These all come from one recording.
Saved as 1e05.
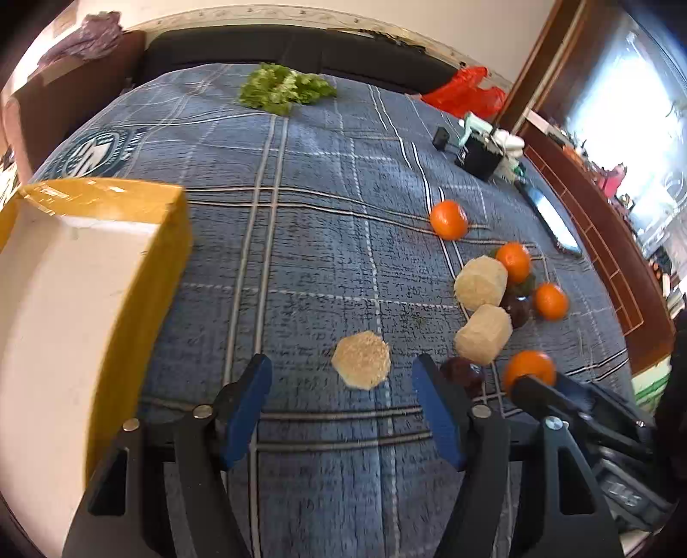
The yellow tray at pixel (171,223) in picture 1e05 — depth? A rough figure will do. 112 mm
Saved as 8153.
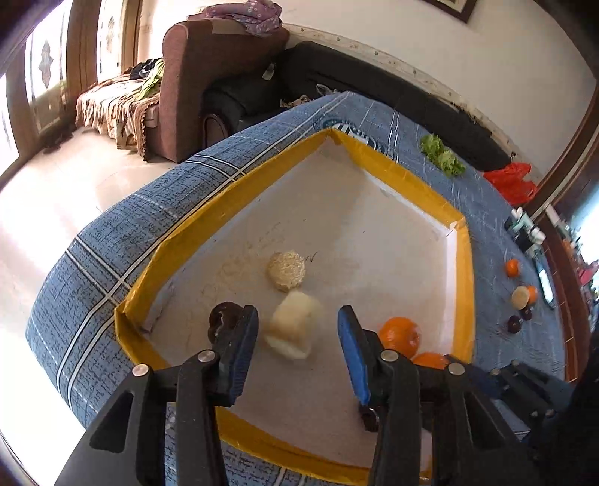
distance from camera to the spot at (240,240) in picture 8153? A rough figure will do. 180 mm
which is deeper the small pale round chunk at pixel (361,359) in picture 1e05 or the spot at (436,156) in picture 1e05 the spot at (436,156) in picture 1e05
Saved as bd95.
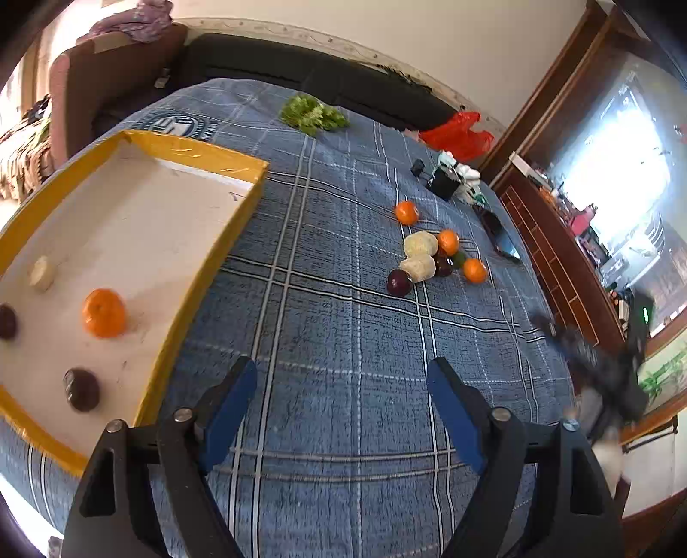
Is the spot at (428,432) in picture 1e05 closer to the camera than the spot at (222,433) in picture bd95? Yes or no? no
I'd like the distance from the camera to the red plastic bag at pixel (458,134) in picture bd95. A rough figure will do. 1010 mm
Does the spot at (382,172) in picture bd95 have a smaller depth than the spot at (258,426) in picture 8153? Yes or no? no
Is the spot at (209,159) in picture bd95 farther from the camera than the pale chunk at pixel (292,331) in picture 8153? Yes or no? yes
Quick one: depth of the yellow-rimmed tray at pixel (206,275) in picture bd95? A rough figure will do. 172 mm
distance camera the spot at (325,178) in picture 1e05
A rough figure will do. 214 mm
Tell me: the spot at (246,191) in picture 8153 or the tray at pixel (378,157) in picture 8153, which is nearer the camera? the spot at (246,191) in picture 8153
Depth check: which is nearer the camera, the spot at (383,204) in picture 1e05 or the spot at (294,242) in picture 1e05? the spot at (294,242) in picture 1e05
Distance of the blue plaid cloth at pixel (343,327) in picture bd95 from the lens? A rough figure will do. 228 mm
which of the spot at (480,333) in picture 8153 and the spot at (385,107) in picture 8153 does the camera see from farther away the spot at (385,107) in picture 8153
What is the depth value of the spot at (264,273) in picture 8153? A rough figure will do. 171 mm
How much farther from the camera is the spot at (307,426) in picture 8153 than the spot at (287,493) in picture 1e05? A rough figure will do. 21 mm
